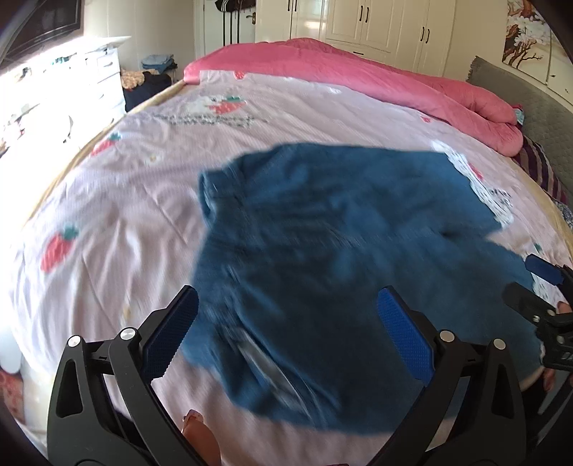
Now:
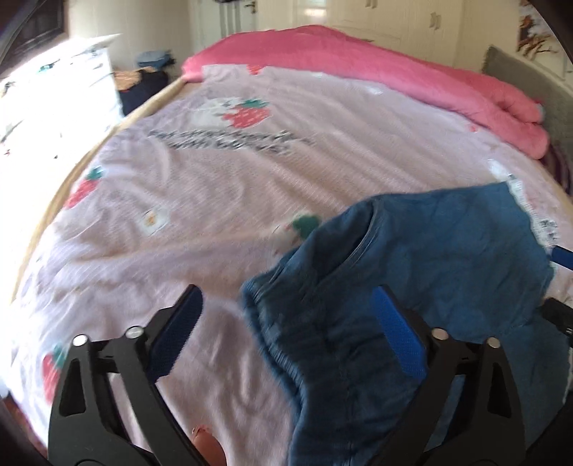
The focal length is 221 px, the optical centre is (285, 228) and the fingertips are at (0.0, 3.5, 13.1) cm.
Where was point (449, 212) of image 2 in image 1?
[360, 156]
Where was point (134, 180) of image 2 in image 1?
[143, 140]
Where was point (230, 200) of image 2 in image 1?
[204, 148]
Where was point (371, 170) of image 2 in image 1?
[304, 135]
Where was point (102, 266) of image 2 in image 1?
[117, 177]
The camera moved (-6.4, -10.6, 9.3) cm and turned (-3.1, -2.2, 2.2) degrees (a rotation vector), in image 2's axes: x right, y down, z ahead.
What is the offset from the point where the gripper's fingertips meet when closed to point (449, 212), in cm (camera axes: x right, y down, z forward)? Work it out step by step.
Same point in image 1: (360, 156)
Lens distortion: too large to triangulate
Depth by eye ≈ 19.4 cm
Right of the camera ≈ 18.1 cm
Down from the camera ≈ -1.8 cm
From the fingertips = (right, down, depth) - fingertips = (18.1, -1.8, 19.4) - (0.0, 3.5, 13.1) = (18.1, -5.3, 6.3) cm
Between the fingers? no
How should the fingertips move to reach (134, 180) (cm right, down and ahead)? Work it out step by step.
Same point in image 1: (143, 140)
Lens distortion: too large to triangulate
Depth by eye ≈ 21.9 cm
Right of the camera ≈ -18.6 cm
Down from the camera ≈ -5.8 cm
From the fingertips = (right, down, depth) - fingertips = (-18.6, -5.8, 21.9) - (0.0, 3.5, 13.1) = (-18.6, -9.3, 8.8) cm
Between the fingers? no
